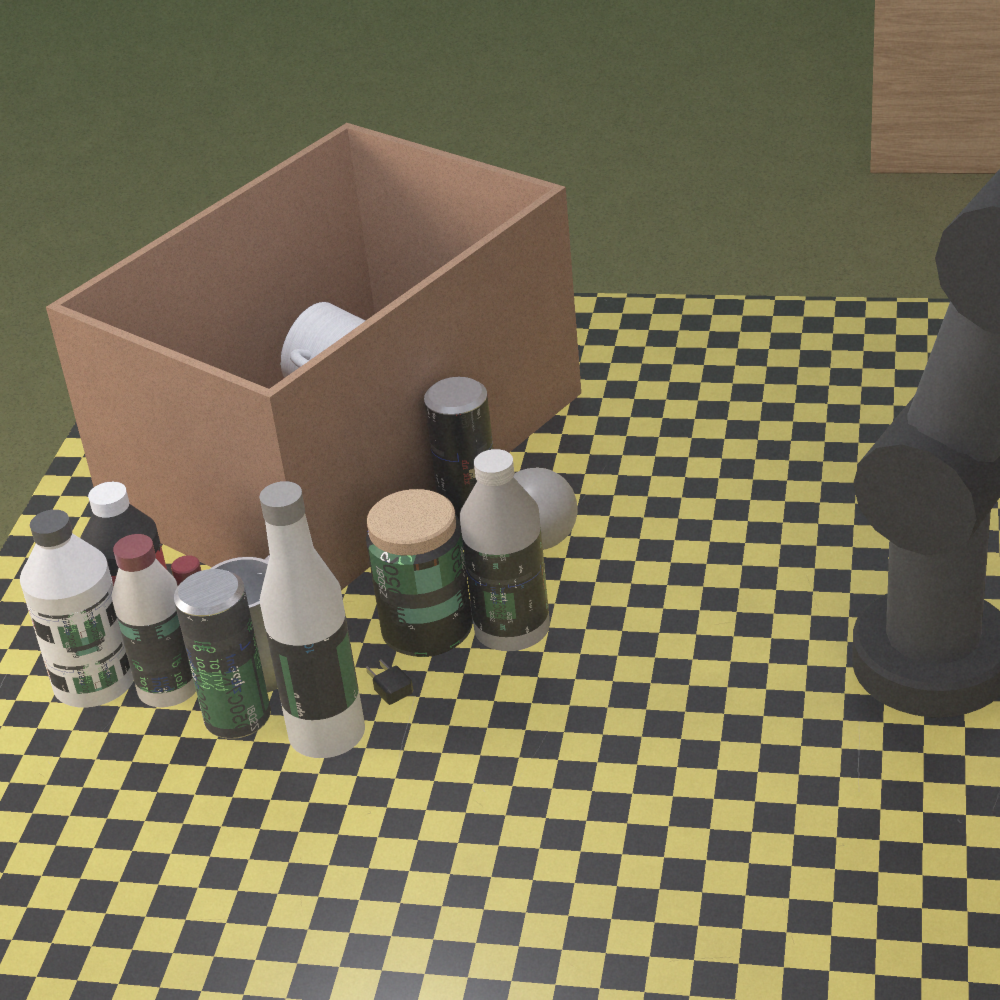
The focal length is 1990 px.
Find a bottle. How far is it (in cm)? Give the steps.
Pixel: (150, 624)
Opposite edges: (119, 626), (177, 615)
Size in the image = sqrt((177 - 119)**2 + (626 - 615)**2) = 59 px
Real size ~ 4.5 cm
Distance from the camera = focal length * real size / size in the image = 1990 * 4.5 / 59 = 151.8 cm
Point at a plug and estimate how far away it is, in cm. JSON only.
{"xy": [391, 683], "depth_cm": 155.4}
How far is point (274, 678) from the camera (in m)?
1.578
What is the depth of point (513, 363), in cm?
177.2
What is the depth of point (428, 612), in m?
1.564
